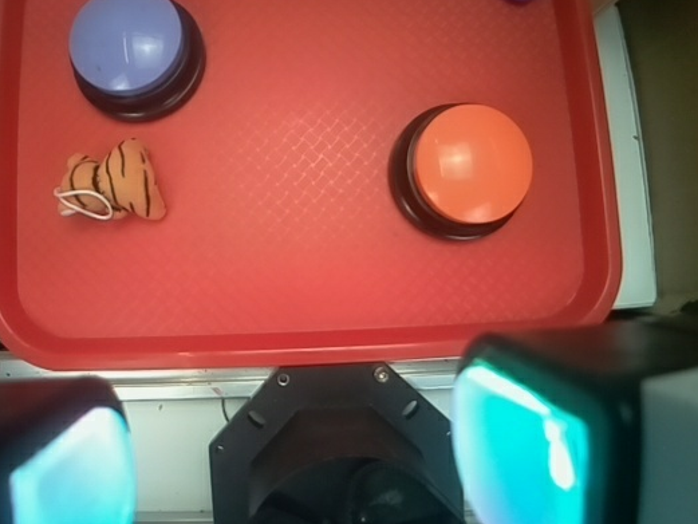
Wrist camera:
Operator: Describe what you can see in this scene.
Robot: A red tray holds a lavender-blue button and an orange button, both on dark bases, along with a small orange toy with black stripes and a white loop. A bit of something purple shows at the top edge. Two dark gripper fingers with glowing blue-green surfaces are at the bottom of the view.
Operator: Distance of the lavender button seen at (131,43) from camera < 10 cm?
Robot: No
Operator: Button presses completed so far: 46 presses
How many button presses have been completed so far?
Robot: 46 presses
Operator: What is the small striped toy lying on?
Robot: The striped toy is lying on the red tray.
